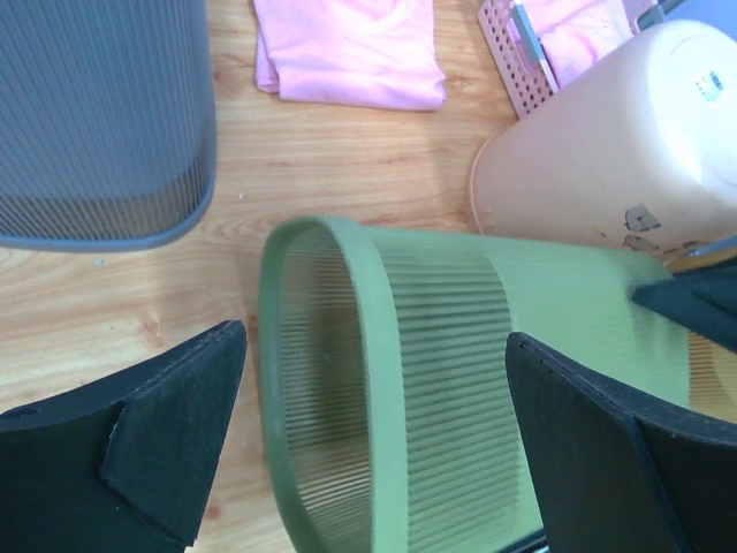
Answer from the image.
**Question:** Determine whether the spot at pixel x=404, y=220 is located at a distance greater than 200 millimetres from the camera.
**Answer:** Yes.

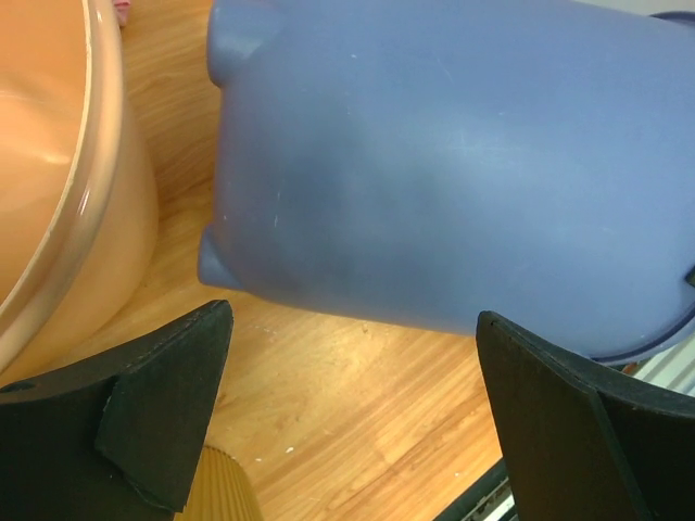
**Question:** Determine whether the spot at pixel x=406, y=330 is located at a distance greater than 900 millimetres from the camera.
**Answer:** No.

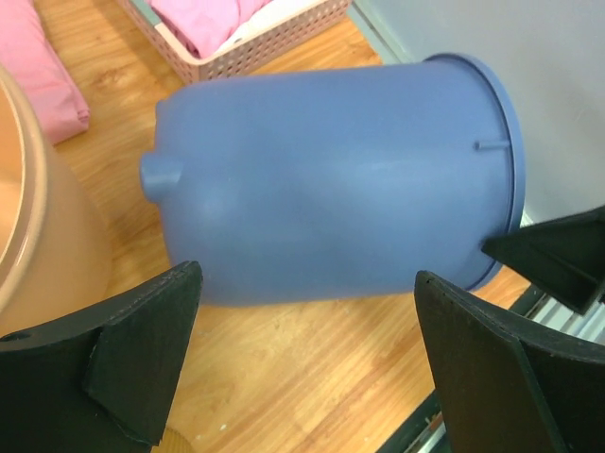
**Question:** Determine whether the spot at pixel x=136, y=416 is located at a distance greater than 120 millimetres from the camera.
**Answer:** No.

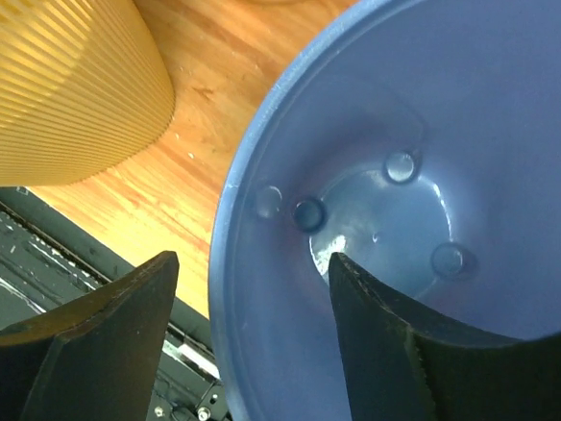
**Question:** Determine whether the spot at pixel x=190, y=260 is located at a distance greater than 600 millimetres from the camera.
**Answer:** No.

